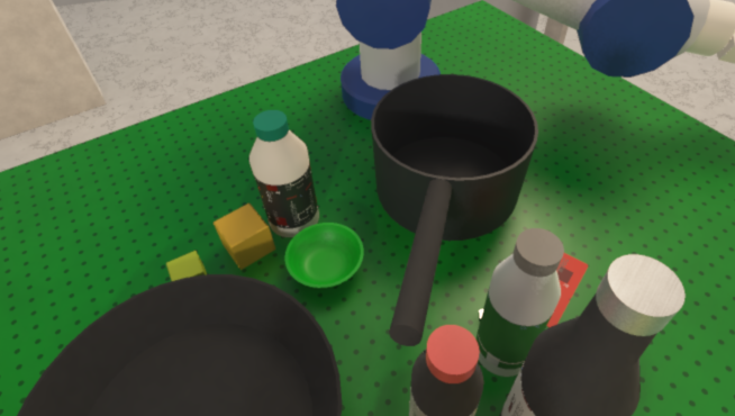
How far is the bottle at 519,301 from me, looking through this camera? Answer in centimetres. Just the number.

32.5

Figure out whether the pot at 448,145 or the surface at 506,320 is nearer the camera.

surface at 506,320

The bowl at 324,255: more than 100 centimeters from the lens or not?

no

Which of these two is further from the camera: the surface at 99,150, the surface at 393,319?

surface at 99,150

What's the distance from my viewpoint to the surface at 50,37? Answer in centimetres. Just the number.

189.1

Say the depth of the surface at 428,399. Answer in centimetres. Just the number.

29.6

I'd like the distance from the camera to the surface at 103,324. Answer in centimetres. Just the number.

41.5

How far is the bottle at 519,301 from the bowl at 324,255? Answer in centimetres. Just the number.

22.5

